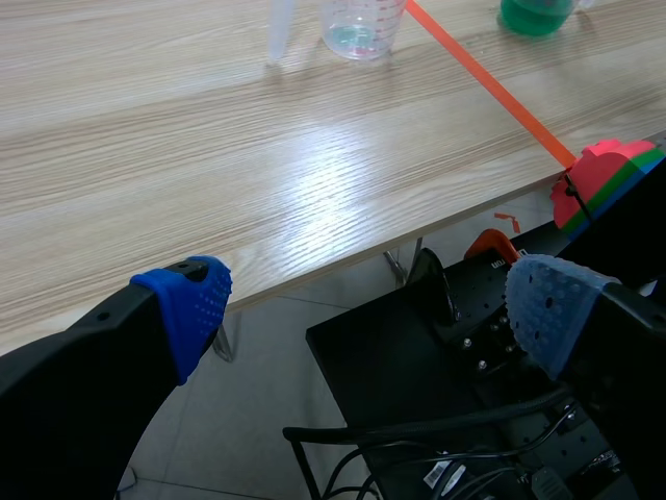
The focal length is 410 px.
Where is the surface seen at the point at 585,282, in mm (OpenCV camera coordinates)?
(54, 5, 89)

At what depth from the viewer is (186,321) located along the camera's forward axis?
0.098 metres

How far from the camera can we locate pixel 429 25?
17.75 inches

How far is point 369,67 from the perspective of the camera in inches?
15.83

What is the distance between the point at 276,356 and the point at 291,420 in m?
0.148

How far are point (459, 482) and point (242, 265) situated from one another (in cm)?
31.6

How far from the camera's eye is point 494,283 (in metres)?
0.548

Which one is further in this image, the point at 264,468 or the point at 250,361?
the point at 250,361

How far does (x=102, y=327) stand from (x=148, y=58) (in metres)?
0.383

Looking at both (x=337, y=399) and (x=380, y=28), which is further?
(x=337, y=399)

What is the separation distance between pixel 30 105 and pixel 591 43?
57.8cm

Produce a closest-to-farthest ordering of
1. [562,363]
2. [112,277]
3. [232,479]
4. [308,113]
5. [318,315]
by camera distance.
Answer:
[562,363] < [112,277] < [308,113] < [232,479] < [318,315]

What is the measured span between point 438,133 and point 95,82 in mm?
304

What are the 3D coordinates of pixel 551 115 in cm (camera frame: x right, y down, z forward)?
(20.9, -14.0, 39.6)

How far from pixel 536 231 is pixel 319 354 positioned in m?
0.373

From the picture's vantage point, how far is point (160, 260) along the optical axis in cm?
27.3

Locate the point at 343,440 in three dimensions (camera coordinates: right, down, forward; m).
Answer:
(0.008, 0.196, 0.439)

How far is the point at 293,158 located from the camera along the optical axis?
1.084 feet

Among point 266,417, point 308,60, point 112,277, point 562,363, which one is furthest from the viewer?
point 266,417

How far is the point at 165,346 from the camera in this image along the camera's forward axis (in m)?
0.092

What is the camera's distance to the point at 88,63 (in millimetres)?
364

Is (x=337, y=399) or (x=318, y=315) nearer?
(x=337, y=399)

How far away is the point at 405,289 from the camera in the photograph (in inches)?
21.14
